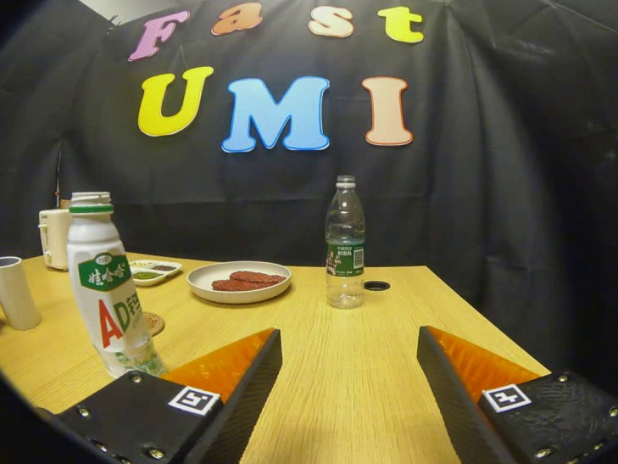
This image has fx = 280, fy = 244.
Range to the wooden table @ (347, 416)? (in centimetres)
About 17.0 cm.
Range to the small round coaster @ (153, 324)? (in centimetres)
About 32.9 cm.
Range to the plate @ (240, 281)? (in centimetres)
About 51.5 cm.
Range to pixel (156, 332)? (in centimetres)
About 30.8 cm.
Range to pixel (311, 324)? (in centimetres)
About 36.3 cm.
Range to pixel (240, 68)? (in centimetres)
About 83.3 cm.
